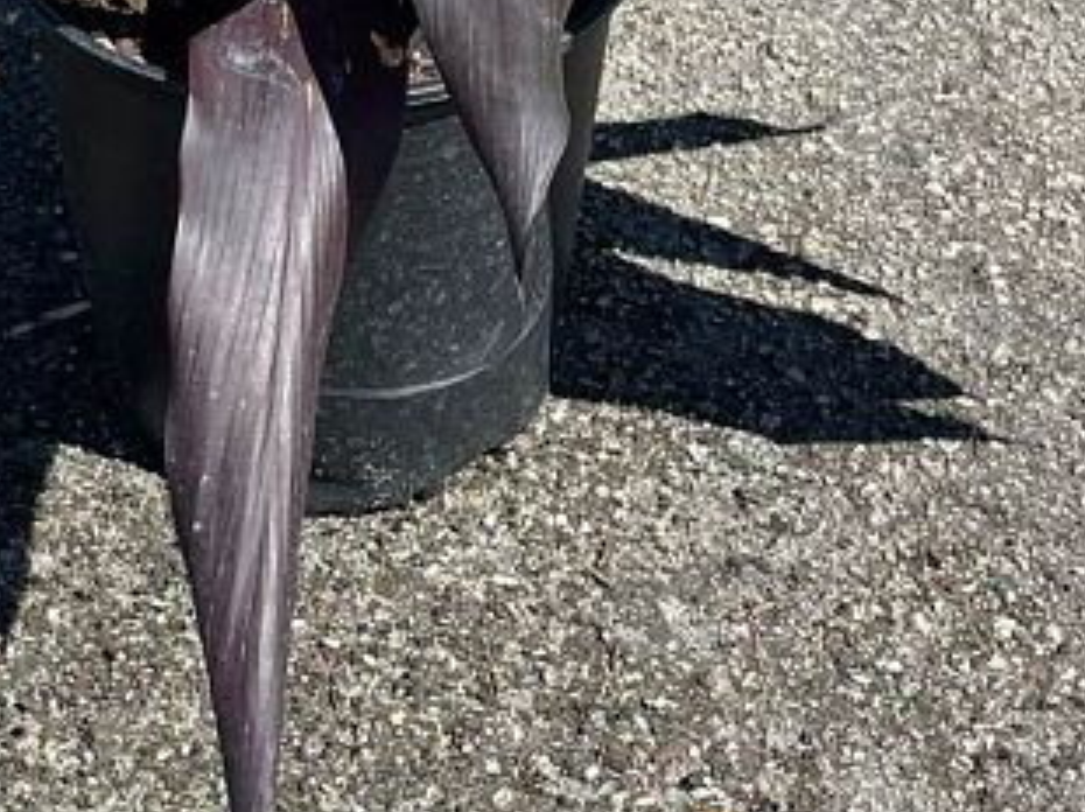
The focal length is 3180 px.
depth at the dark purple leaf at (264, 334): 1.20 m.
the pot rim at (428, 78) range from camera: 1.36 m.
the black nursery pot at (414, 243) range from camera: 1.43 m.
